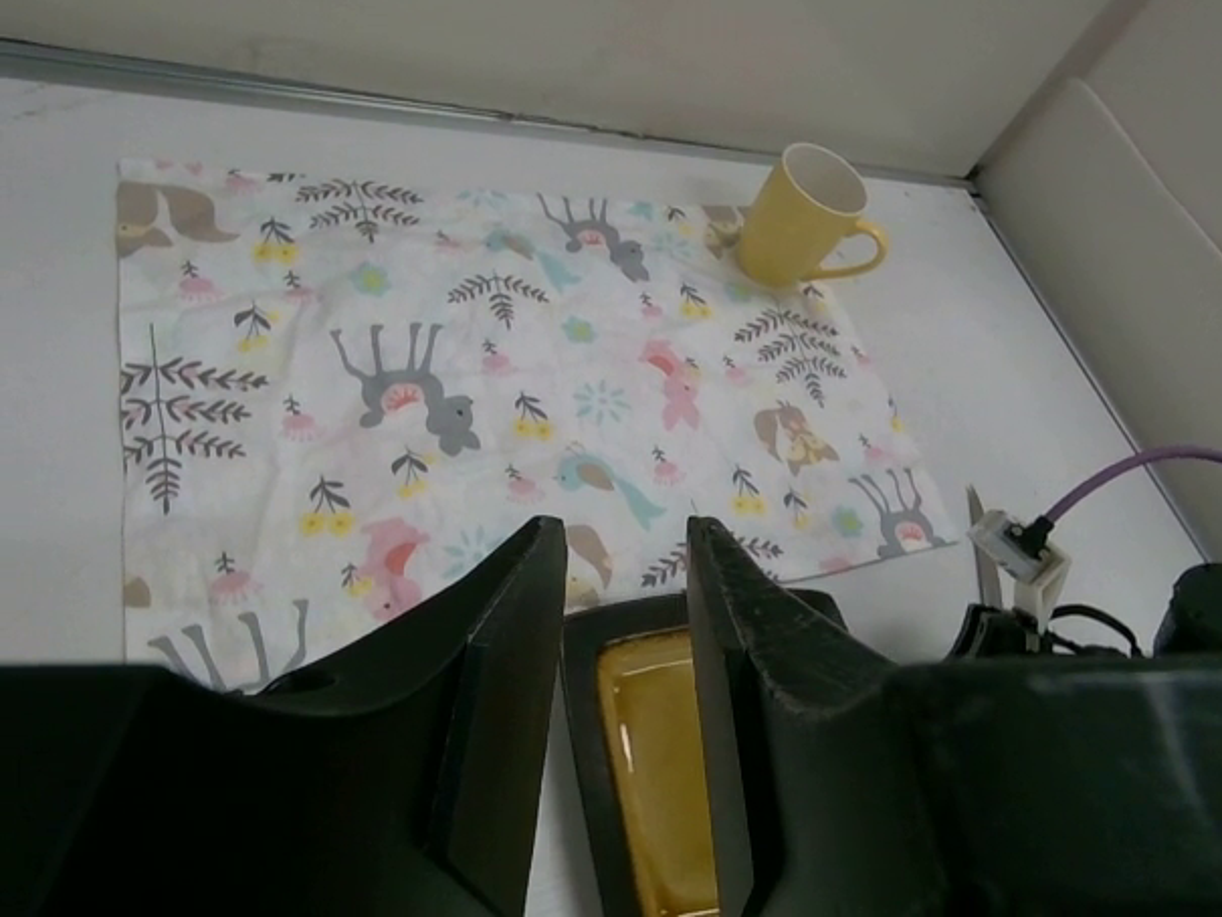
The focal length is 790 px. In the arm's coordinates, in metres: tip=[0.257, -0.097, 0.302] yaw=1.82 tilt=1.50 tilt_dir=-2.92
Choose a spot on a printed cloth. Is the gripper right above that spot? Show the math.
Printed cloth: pixel (378, 372)
Spot straight below the gripper: (407, 802)
Error right in the image ≈ -0.059 m
Error up in the image ≈ 0.242 m
Image right, in the arm's axes = (cos(yaw), sin(yaw)) = (cos(1.82), sin(1.82)) = (-0.247, 0.969)
Image up, in the arm's axes = (-sin(yaw), cos(yaw)) = (-0.969, -0.247)
Move = error right × image right + error up × image up = -0.059 × (-0.247, 0.969) + 0.242 × (-0.969, -0.247) = (-0.220, -0.117) m
New position = tip + move = (0.257, -0.097) + (-0.220, -0.117) = (0.037, -0.214) m
Length of the move = √((-0.220)² + (-0.117)²) = 0.249 m
Lined up (within 0.02 m)? 0.249 ≥ 0.02, so no
